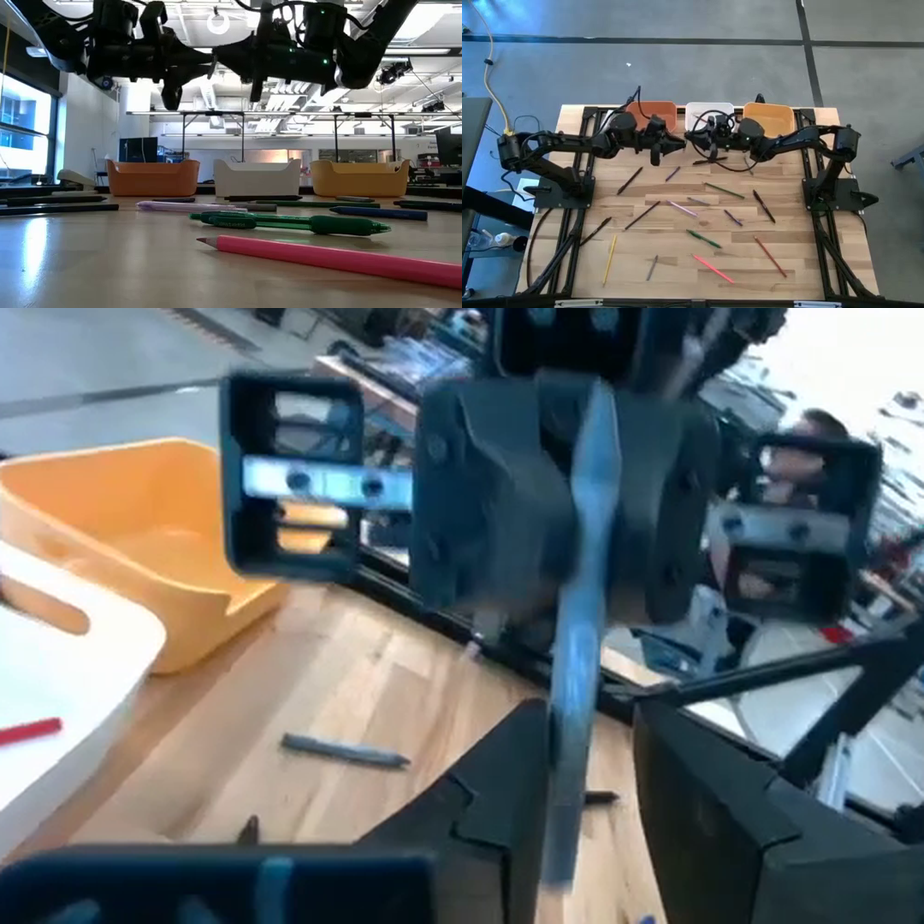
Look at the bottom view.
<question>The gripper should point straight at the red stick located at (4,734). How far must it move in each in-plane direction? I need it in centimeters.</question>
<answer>27.2 left, then 9.2 down</answer>
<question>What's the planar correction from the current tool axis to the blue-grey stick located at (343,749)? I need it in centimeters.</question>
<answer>14.9 left, then 16.2 down</answer>
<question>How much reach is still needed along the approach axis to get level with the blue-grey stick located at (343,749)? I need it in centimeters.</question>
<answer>25.6</answer>
